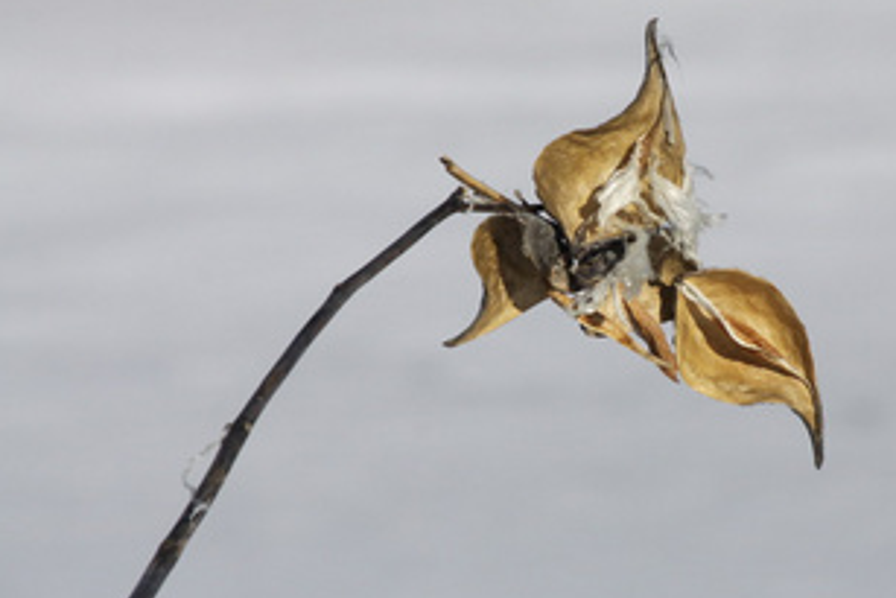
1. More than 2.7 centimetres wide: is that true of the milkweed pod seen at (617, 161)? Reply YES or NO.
YES
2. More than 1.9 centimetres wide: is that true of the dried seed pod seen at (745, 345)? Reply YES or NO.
YES
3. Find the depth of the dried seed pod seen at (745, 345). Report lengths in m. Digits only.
0.981
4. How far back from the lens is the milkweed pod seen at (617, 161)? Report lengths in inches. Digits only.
38.7
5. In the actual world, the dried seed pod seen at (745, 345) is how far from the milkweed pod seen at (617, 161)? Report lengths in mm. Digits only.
82
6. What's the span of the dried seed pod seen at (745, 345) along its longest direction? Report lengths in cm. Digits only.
8.3
